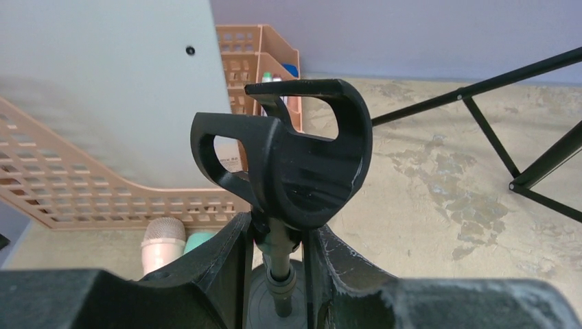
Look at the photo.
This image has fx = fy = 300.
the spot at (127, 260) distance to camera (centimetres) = 34.6
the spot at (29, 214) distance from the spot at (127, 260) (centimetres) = 12.1
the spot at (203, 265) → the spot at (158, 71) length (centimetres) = 23.5
